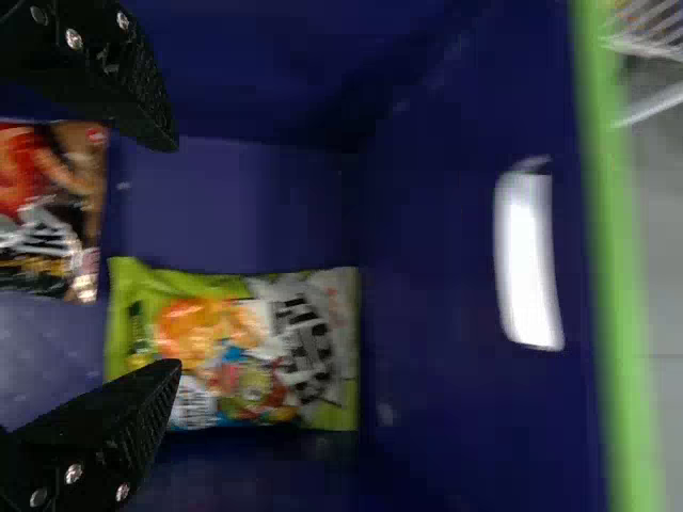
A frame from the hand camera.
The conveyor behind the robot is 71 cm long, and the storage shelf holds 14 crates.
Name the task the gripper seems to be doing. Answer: Picking packets from a bin
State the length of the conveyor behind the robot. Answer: 71 cm
Is the spot at pixel (345, 155) more than 20 cm from where the picture was taken? Answer: Yes
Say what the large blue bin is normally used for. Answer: Holding or carrying items
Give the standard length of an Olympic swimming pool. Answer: 50 metres
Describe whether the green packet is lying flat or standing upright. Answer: The green packet is lying flat.
